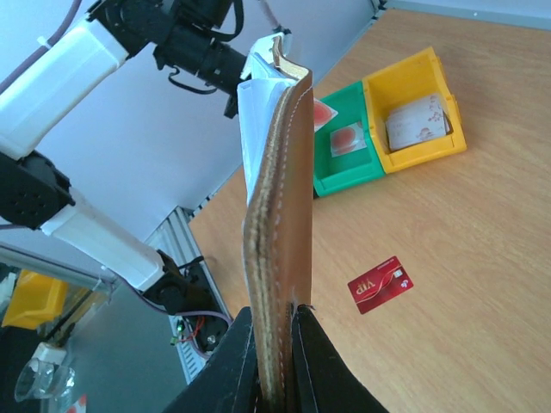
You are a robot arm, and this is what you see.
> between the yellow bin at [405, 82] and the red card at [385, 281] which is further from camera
yellow bin
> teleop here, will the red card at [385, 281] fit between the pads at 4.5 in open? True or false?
true
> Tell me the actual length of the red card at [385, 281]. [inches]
3.3
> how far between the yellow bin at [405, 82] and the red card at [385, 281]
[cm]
34.1
